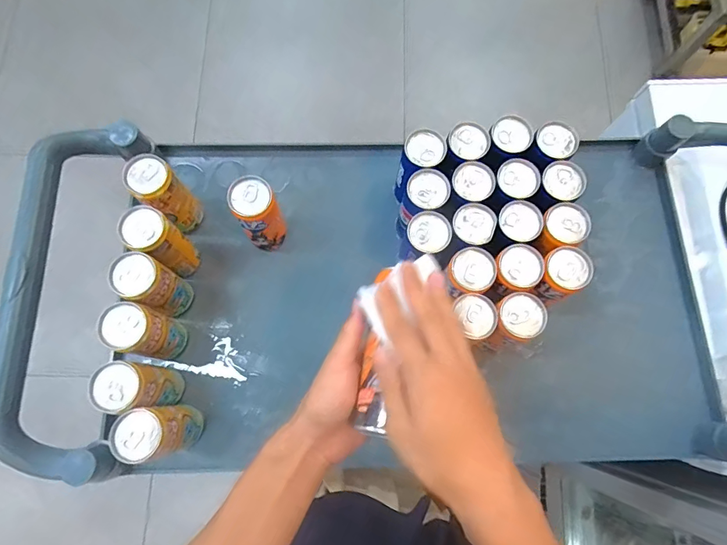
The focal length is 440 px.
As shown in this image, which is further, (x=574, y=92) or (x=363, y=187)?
(x=574, y=92)

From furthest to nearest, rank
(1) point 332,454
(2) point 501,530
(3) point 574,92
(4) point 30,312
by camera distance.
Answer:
(3) point 574,92, (4) point 30,312, (1) point 332,454, (2) point 501,530

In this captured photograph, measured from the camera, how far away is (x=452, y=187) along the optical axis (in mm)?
549

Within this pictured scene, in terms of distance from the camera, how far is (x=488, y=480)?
294mm

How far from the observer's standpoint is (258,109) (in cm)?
179.1

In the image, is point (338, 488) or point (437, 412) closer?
point (437, 412)

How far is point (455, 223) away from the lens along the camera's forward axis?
53.8 cm

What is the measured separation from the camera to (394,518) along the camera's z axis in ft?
1.674

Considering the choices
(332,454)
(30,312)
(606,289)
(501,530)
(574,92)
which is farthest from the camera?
(574,92)

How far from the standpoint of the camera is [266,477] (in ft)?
1.214

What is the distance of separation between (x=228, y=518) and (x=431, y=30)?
1944 millimetres

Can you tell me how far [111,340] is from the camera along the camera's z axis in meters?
0.486

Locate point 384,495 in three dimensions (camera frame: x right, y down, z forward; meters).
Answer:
(0.030, 0.315, 0.615)

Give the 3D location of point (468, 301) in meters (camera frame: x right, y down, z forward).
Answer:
(0.123, 0.034, 0.511)

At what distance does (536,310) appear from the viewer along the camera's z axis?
505 millimetres

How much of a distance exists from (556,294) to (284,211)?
16.06 inches

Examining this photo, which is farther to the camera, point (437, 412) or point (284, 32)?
point (284, 32)

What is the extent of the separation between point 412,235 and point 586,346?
32.3 cm

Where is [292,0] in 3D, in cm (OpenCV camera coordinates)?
(-29.4, -113.2, 181.5)

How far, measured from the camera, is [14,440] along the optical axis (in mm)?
495

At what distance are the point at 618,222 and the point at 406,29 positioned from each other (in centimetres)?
148.7

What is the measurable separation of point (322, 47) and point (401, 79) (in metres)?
0.363

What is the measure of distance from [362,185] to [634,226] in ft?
1.423
